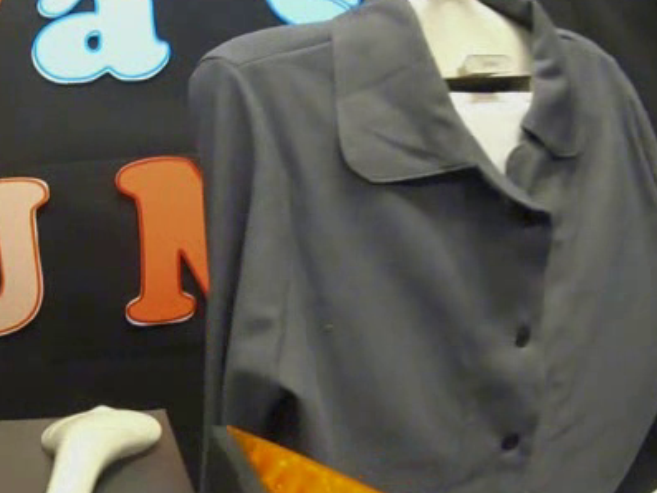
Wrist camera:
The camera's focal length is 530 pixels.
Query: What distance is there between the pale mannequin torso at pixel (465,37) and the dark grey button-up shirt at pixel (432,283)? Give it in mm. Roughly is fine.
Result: Just about 207 millimeters.
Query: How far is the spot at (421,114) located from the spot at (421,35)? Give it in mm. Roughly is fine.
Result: Close to 67 millimeters.
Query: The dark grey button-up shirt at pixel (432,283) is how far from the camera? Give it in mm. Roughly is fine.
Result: About 338 millimeters from the camera.
